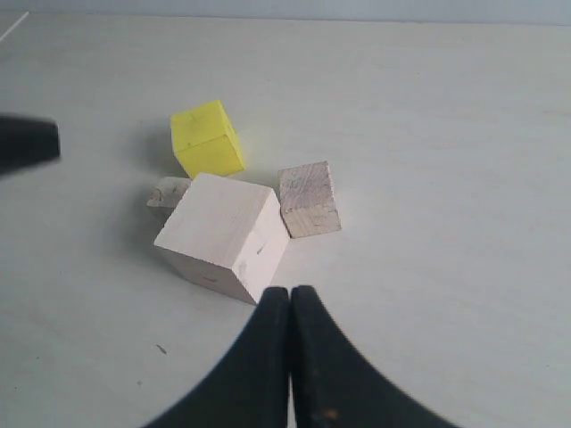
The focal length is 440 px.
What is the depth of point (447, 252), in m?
0.392
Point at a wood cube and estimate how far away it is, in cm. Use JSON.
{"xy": [225, 236], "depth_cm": 36.0}
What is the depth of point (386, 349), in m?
0.357
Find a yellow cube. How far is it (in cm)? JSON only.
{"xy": [205, 138], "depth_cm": 45.9}
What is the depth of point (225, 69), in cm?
63.1
